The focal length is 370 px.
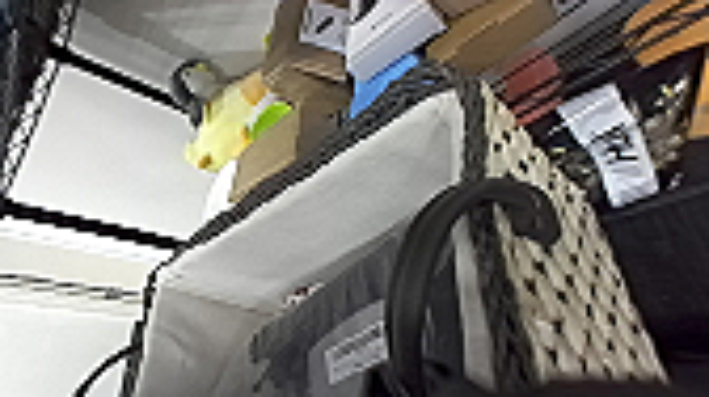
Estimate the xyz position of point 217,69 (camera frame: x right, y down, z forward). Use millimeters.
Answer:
(-245, -254, 708)

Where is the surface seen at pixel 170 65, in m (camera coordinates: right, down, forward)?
(-0.333, -0.262, 0.705)

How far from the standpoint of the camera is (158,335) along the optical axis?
354mm

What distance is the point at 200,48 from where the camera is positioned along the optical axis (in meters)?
0.672

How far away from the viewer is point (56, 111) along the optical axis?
0.784 meters

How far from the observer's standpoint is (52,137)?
2.764 ft

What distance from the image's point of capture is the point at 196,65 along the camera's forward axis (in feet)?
2.296

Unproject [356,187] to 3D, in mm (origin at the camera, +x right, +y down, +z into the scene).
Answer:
(8, -9, 248)

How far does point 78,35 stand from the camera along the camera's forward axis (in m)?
0.660

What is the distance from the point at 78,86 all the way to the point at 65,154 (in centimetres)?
23.4

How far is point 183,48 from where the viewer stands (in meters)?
0.674

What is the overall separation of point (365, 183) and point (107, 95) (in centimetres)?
74.2

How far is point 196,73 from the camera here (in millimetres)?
704

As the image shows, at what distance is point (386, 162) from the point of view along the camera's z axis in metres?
0.229
